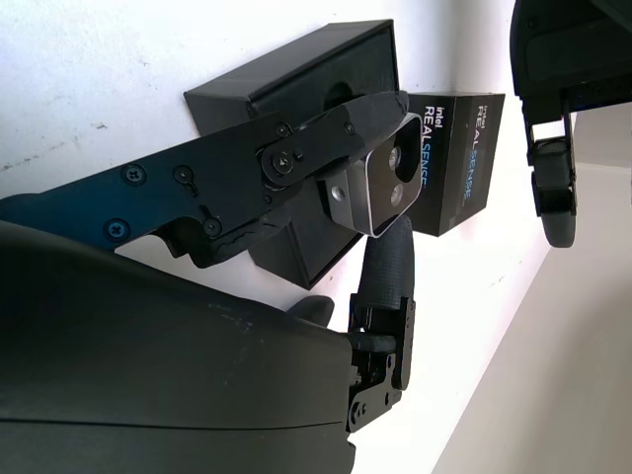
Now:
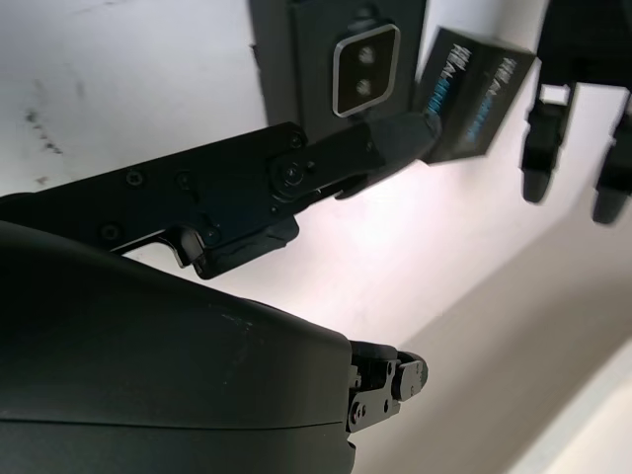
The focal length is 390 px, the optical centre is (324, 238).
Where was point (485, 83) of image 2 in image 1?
[468, 135]
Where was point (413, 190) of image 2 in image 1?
[423, 268]
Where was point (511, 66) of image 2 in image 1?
[483, 111]
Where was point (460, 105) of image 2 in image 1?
[451, 165]
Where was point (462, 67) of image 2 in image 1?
[439, 125]
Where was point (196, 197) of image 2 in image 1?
on the gripper
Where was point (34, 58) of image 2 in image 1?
out of view
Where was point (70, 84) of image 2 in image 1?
out of view
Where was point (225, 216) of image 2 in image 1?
on the gripper
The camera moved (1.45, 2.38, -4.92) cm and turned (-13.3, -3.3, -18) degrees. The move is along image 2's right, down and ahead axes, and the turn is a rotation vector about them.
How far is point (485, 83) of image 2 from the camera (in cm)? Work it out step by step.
Same point in image 1: (468, 135)
Lens distortion: small
With the camera's turn undone = (468, 135) rotated by (13.3, 3.3, 18) degrees = (550, 88)
Shift in x = 550 - 485 = 65 px
Pixels from centre = 550 - 324 = 226 px
Depth = (focal length * move right - pixels from centre * move ahead) / shift = (390 * 1.45 - 226 * (-4.92)) / 65 = (565.5 - (-1111.92)) / 65 = 1677.42 / 65 = 25.8 cm
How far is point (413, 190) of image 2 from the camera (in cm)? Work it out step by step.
Same point in image 1: (423, 268)
Lens distortion: small
With the camera's turn undone = (423, 268) rotated by (13.3, 3.3, 18) degrees = (447, 212)
Shift in x = 447 - 413 = 34 px
Pixels from centre = 447 - 324 = 123 px
Depth = (focal length * move right - pixels from centre * move ahead) / shift = (390 * 1.45 - 123 * (-4.92)) / 34 = (565.5 - (-605.16)) / 34 = 1170.66 / 34 = 34.4 cm
